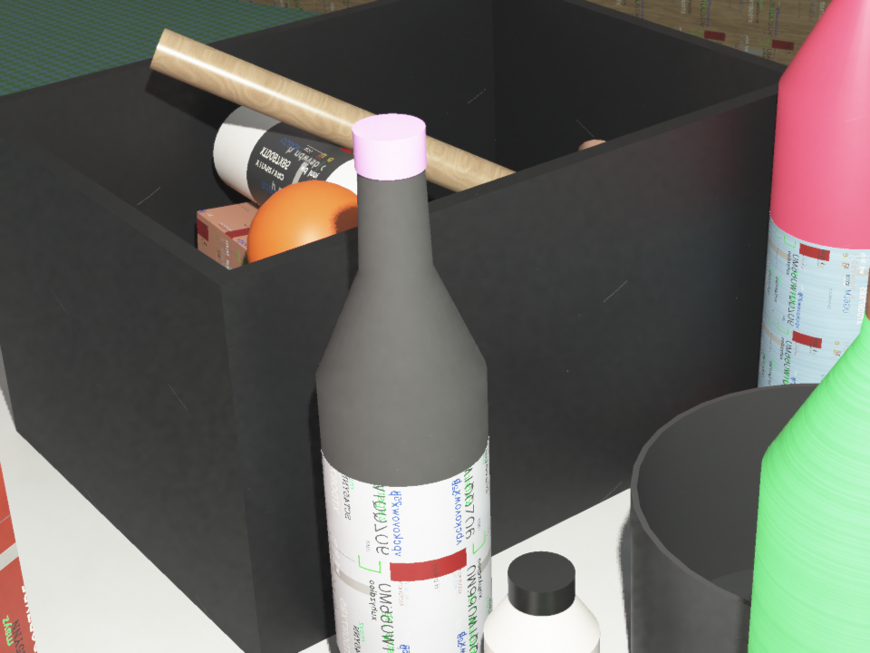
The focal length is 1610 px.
For the log: distance between the bottle located at 403,425 and the surface at 804,298?
31.5 centimetres
Guess how far the bottle located at 403,425 is from the lens.
68.3 centimetres
What distance separates the surface at 521,361 from the camera?
85.7 centimetres
What's the distance between the surface at 661,260 and the surface at 423,589?
26.6 centimetres
What's the camera depth reading for the surface at 364,281?
68.1 centimetres
Which has the larger depth value, the surface at 310,82 or the surface at 804,298?
The surface at 310,82
What's the depth of the surface at 345,123 in this frame?
92.9 centimetres
Work out how far the surface at 423,589 is from the camera's viewpoint.
72.4 centimetres
